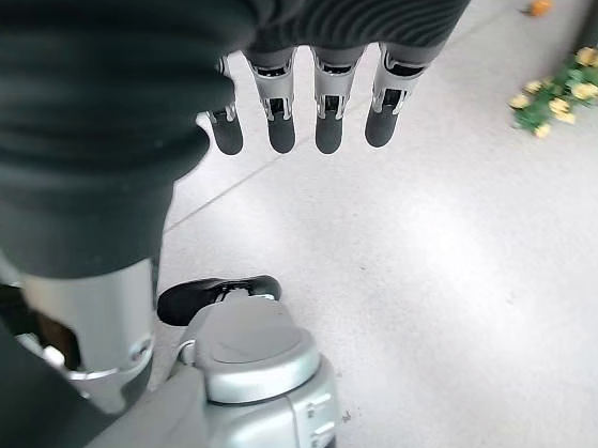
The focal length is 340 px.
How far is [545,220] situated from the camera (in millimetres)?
590

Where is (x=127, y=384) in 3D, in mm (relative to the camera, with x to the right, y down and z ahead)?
(-44, 41, 84)

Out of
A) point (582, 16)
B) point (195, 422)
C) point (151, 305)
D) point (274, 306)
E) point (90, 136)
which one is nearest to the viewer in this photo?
point (90, 136)

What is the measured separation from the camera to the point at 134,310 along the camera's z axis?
7.3cm

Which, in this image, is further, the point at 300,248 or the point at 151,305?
the point at 300,248

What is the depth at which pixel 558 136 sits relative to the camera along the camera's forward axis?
24.14 inches

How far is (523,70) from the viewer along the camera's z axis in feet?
2.058

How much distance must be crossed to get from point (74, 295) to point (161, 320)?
1.645 feet

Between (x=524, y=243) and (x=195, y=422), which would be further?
(x=524, y=243)

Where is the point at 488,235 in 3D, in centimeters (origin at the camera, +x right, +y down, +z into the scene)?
(31.6, 2.0, 57.9)

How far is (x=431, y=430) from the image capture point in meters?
0.533

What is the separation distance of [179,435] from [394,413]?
446 mm

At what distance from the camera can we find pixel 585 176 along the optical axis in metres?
0.606

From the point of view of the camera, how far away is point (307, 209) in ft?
1.836

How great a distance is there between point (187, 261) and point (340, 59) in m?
0.457

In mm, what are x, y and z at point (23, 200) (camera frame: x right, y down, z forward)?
(-44, -4, 52)

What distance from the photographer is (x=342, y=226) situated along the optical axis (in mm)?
561

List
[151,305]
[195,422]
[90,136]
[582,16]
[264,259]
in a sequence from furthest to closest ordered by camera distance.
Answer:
[582,16], [264,259], [195,422], [151,305], [90,136]

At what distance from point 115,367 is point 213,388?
16.1cm

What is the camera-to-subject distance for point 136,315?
7.4cm

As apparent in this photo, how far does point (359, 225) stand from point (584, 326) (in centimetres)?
40.4

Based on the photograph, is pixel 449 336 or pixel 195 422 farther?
pixel 449 336

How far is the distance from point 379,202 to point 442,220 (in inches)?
4.32
